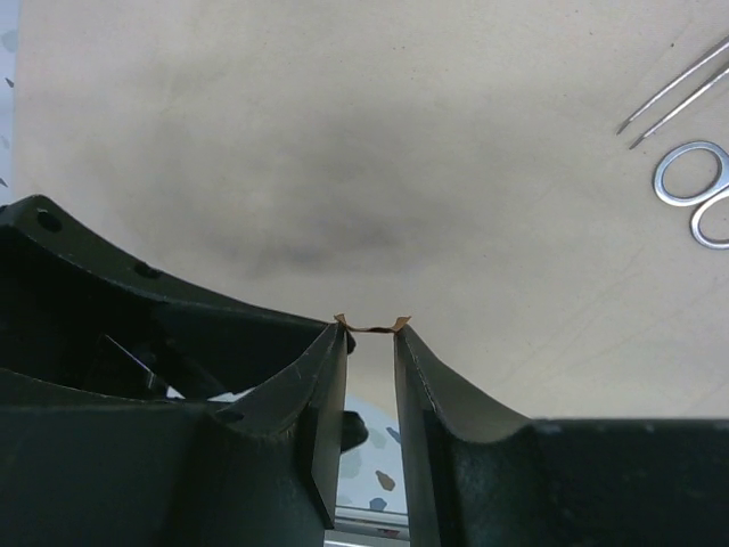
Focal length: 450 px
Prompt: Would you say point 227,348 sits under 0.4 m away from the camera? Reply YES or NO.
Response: YES.

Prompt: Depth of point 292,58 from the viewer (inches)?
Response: Point 292,58 sits about 8.5 in away.

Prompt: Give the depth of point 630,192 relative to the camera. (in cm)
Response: Looks like 20.1 cm.

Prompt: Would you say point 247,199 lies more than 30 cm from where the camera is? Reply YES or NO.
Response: NO.

